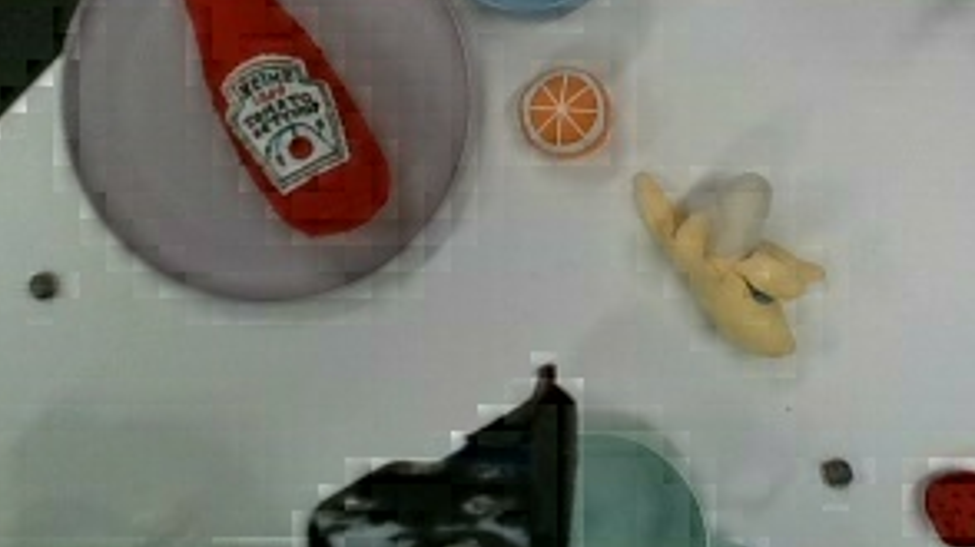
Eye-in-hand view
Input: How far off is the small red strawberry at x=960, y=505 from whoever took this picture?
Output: 60.4 cm.
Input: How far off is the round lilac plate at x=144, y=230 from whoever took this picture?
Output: 58.6 cm.
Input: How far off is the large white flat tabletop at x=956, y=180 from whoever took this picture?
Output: 62.5 cm.
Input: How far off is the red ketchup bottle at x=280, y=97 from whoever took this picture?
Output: 52.9 cm.
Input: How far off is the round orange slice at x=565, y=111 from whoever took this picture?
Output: 59.7 cm.
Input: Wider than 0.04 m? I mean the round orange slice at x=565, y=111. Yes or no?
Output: yes
